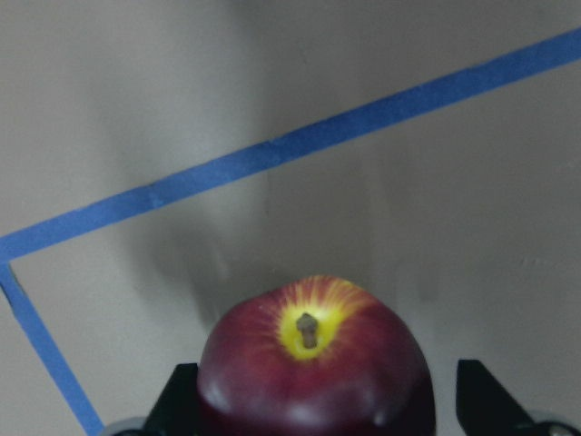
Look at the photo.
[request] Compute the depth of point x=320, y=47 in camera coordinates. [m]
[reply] About 0.144 m
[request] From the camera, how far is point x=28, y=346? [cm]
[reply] About 17.9 cm
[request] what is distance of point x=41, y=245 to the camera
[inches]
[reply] About 6.5 in
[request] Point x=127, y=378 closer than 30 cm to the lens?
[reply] Yes
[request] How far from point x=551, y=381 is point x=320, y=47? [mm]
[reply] About 171 mm
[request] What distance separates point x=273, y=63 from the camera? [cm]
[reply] About 14.6 cm
